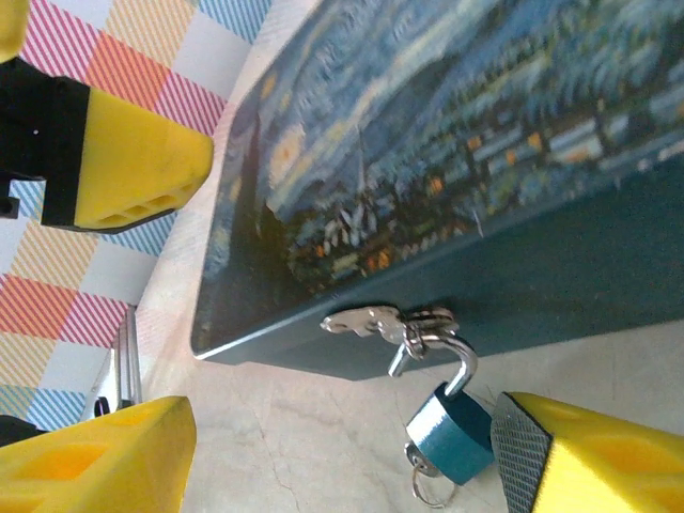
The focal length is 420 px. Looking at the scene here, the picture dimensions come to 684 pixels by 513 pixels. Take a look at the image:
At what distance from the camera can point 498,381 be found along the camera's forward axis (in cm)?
13.7

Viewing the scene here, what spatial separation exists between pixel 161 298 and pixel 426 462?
44.0 cm

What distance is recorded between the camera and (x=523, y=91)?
6.8 centimetres

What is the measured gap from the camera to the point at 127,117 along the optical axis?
0.539ft

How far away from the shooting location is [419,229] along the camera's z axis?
0.258 feet

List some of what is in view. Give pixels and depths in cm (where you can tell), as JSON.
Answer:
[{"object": "padlock", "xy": [449, 436], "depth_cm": 12.2}, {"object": "table", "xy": [663, 364], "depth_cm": 10.3}, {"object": "tin", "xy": [449, 140], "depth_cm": 7.9}, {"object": "key", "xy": [420, 461]}]

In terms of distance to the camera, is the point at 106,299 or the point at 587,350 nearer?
the point at 587,350

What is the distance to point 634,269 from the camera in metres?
0.077

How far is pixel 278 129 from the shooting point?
15.4 cm

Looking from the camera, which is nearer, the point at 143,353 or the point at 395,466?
the point at 395,466

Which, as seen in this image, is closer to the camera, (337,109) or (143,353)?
(337,109)

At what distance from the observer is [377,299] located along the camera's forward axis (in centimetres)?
9.3

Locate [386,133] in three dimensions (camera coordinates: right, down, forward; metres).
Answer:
(0.011, -0.029, 0.097)

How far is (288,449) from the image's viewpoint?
0.215 metres

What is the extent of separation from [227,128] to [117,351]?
0.370m

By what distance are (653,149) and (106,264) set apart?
0.690 metres

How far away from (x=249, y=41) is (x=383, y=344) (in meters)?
0.597

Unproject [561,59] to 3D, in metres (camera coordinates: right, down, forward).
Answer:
(0.034, -0.030, 0.064)
